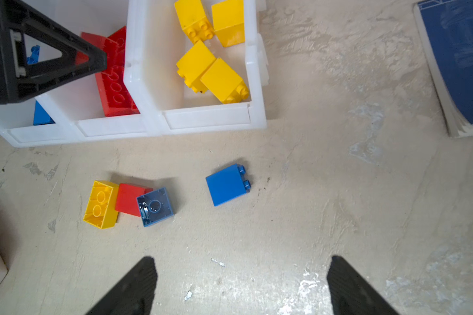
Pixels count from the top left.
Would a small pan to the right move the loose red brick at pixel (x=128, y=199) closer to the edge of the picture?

yes

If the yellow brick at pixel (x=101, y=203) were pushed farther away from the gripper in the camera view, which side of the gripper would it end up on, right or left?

left

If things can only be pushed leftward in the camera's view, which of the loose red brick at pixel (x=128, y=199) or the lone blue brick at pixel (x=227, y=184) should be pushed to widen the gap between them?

the loose red brick

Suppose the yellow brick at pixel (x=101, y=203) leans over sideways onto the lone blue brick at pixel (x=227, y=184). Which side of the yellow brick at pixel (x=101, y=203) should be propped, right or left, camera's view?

right

